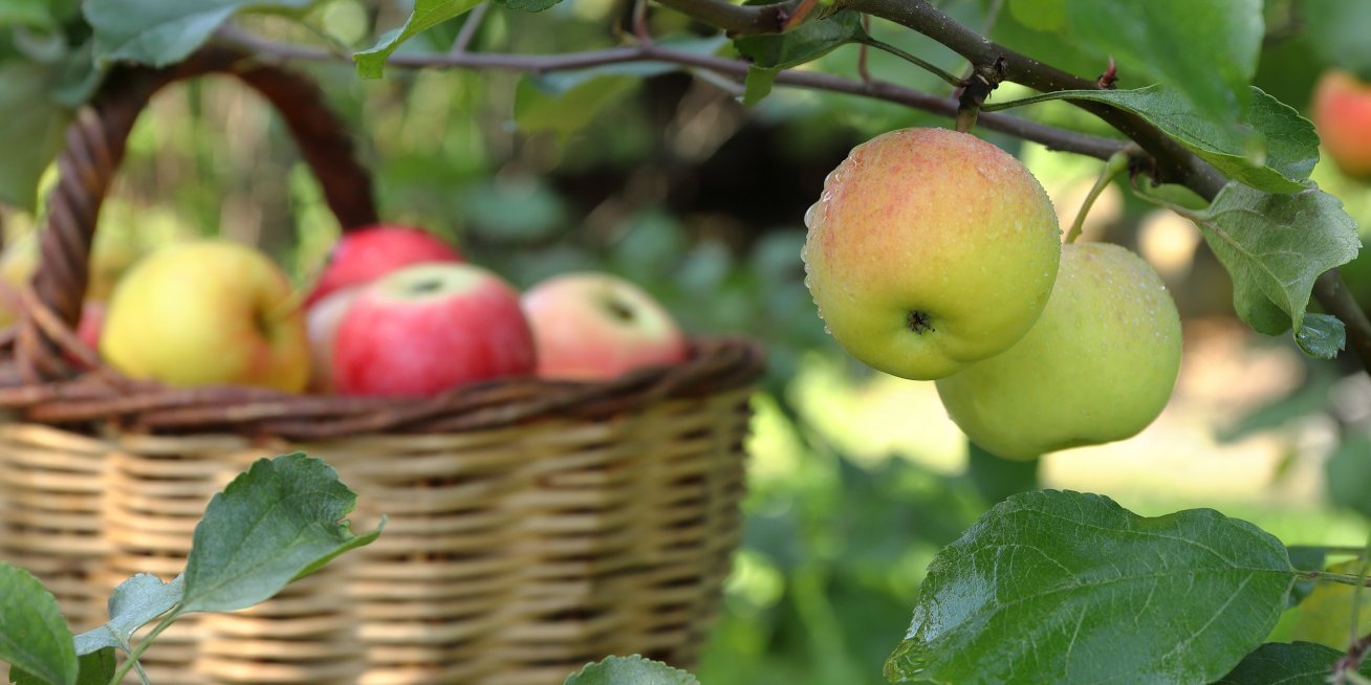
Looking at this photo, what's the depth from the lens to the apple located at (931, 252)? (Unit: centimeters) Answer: About 46 centimeters
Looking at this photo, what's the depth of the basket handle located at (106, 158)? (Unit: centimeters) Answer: About 71 centimeters
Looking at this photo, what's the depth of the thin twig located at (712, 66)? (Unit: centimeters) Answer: About 57 centimeters
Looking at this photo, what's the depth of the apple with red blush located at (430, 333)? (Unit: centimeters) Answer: About 76 centimeters
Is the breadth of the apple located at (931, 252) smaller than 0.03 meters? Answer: Nope
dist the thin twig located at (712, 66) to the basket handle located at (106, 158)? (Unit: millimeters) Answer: About 271 millimeters
